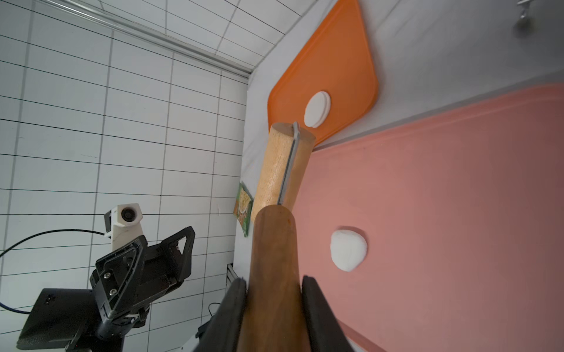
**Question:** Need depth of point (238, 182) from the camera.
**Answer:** 32.2 inches.

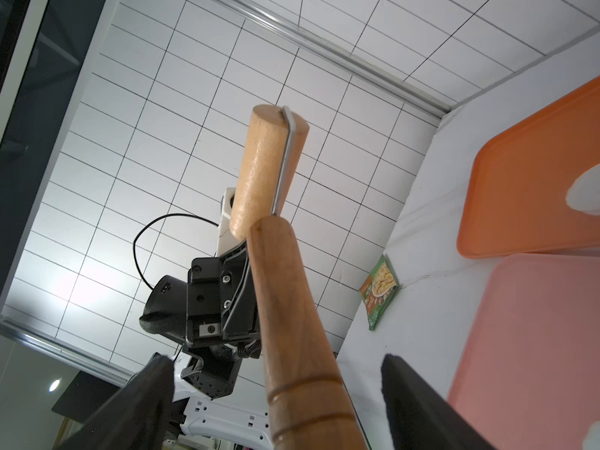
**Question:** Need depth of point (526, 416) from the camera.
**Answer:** 11.5 inches.

